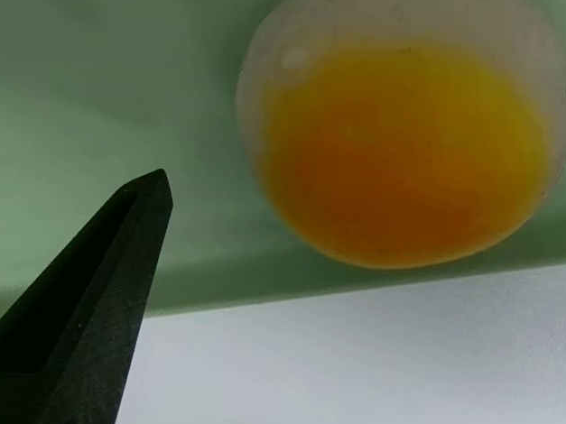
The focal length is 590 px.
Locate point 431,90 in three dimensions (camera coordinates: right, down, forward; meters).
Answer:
(0.025, -0.020, 0.096)

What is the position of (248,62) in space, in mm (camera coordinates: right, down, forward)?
(-6, -29, 118)

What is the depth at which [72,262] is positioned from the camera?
0.094 meters

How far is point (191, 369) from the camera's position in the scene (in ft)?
0.700

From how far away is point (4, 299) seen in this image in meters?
0.186

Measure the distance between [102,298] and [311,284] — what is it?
83mm

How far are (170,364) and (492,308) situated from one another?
0.113 m

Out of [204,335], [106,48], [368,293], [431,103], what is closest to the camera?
[431,103]

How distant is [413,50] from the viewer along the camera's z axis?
9.6 centimetres

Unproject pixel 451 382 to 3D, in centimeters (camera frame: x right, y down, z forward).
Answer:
(6.2, 6.2, 20.8)

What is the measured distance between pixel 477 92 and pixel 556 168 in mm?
26

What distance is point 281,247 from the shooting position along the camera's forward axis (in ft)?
0.544

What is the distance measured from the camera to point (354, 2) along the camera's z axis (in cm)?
10.2

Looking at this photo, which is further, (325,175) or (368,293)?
(368,293)

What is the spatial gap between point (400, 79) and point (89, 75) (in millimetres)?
73

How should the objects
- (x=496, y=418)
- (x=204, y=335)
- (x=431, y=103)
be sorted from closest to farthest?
(x=431, y=103)
(x=204, y=335)
(x=496, y=418)

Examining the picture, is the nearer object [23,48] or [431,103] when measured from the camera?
[431,103]

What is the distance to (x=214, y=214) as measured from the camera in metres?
0.159

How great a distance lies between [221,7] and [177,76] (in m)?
0.019

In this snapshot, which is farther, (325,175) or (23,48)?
(23,48)

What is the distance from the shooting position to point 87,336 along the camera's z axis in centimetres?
8.3

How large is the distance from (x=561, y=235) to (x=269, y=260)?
0.266 feet

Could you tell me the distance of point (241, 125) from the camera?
0.120m
